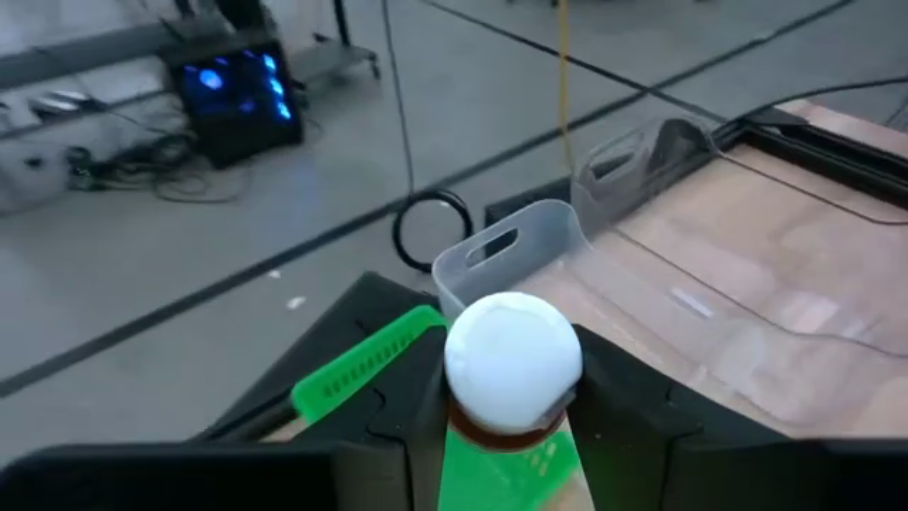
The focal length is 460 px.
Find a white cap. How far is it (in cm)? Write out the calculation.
Location: (512, 345)
Endpoints: (512, 293), (512, 433)
Size in pixels = 433 − 293 = 140 px
True size ≈ 2.7 cm
Depth = focal length × true size / size in pixels = 460 × 2.7 / 140 = 8.9 cm
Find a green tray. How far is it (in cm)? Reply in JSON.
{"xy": [508, 481], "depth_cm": 30.2}
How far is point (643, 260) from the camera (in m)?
0.448
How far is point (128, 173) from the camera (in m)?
2.180
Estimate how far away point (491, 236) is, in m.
0.369
